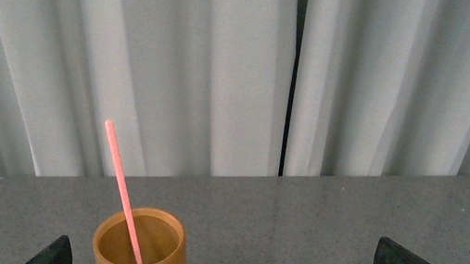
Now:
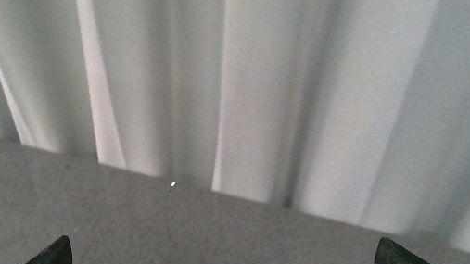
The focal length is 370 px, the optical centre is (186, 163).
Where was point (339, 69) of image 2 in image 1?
[92, 61]
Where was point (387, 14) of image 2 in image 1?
[101, 19]
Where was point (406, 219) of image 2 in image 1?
[177, 163]
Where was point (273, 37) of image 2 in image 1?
[39, 44]
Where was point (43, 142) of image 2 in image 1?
out of view
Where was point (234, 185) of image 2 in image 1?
[50, 167]
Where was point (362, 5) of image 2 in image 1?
[89, 15]
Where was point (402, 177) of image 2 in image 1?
[158, 130]
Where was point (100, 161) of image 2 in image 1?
out of view
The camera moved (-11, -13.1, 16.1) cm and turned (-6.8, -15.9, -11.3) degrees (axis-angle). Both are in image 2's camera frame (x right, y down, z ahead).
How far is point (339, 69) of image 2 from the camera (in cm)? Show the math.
Match in image 1: (92, 61)
Lens distortion: small
Without the rotation = (92, 61) rotated by (6.8, 15.9, 11.3) degrees = (221, 8)
Shift in x = 221 - 339 = -118 px
Pixels from centre = 221 - 186 = 35 px
Depth = (focal length · move right - pixels from centre · move ahead) / shift = (370 · (-11) - 35 · 16.1) / (-118) = (-4070 - 563.5) / (-118) = -4633.5 / (-118) = 39.3 cm
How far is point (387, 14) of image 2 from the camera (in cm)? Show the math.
Match in image 1: (101, 19)
Lens distortion: small
Without the rotation = (101, 19) rotated by (6.8, 15.9, 11.3) degrees = (238, -36)
Shift in x = 238 - 387 = -149 px
Pixels from centre = 238 - 186 = 52 px
Depth = (focal length · move right - pixels from centre · move ahead) / shift = (370 · (-11) - 52 · 16.1) / (-149) = (-4070 - 837.2) / (-149) = -4907.2 / (-149) = 32.9 cm
